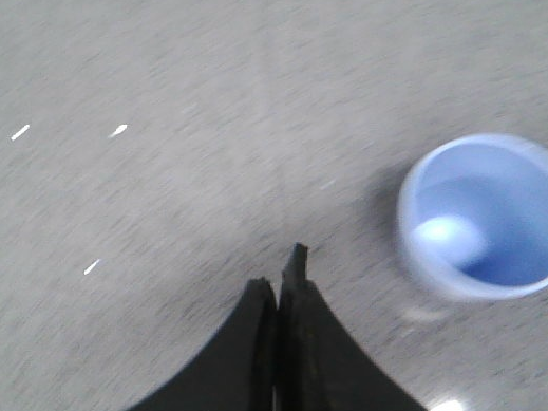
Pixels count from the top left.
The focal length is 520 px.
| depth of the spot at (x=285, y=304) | 4.6 in |
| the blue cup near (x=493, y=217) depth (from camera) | 11.9 in |
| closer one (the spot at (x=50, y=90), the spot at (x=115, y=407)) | The spot at (x=115, y=407) |
